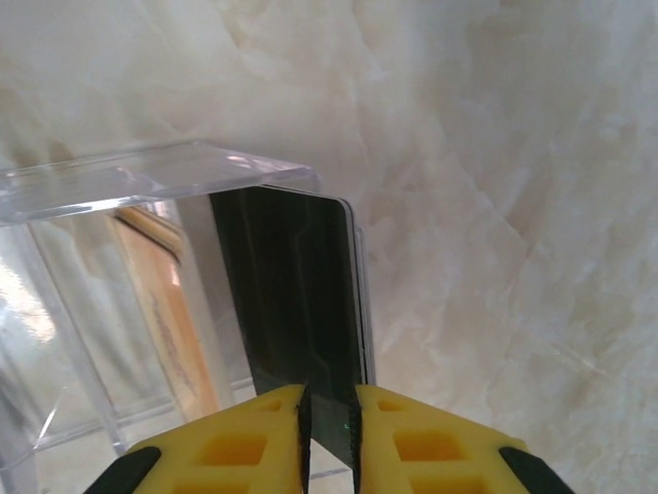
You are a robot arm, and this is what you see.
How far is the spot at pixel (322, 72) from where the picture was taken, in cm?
14.6 cm
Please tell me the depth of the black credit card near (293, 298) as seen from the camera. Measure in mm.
115 mm
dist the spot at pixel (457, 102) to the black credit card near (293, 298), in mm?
113 mm
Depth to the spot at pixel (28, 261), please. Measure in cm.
13.5 cm
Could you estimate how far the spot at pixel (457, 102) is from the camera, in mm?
169 mm
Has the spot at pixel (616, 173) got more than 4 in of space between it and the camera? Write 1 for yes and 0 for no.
1
